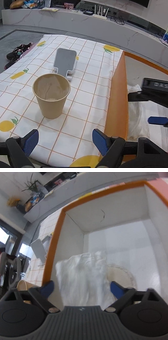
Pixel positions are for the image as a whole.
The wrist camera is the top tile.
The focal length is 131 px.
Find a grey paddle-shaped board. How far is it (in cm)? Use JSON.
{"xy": [65, 61], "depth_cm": 40.1}
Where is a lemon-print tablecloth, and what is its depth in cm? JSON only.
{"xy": [13, 96], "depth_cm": 34.5}
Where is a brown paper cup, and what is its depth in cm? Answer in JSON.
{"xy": [51, 95], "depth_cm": 30.6}
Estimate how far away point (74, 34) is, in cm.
163.3
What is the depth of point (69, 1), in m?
1.53
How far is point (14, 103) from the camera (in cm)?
32.8
